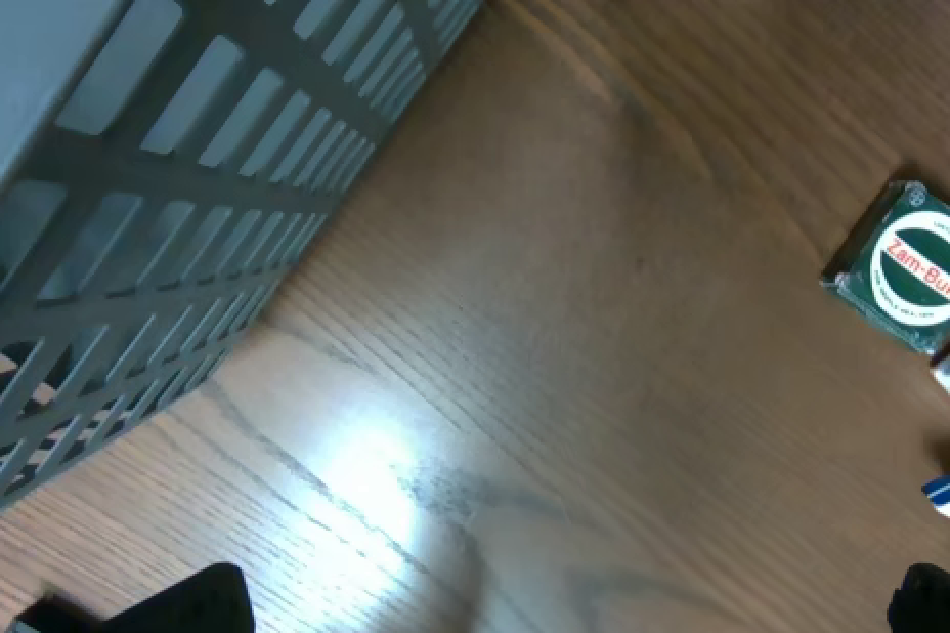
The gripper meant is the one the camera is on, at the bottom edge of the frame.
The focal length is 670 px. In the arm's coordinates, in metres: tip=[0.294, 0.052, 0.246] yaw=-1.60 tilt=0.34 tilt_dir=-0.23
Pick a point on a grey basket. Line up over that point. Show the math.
Grey basket: pixel (121, 205)
Spot straight below the gripper: (530, 374)
Error right in the picture: about -0.091 m
Error up in the picture: about 0.062 m
Picture right, in the arm's axes = (cos(yaw), sin(yaw)) = (cos(-1.60), sin(-1.60)) = (-0.029, -1.000)
Picture up, in the arm's axes = (-sin(yaw), cos(yaw)) = (1.000, -0.029)
Move = error right * picture right + error up * picture up = -0.091 * (-0.029, -1.000) + 0.062 * (1.000, -0.029) = (0.065, 0.089) m
Goal = tip + move = (0.294, 0.052) + (0.065, 0.089) = (0.359, 0.141) m
Distance to move = sqrt(0.065^2 + 0.089^2) = 0.110 m
Lined up already (within 0.02 m)? 0.110 >= 0.02, so no
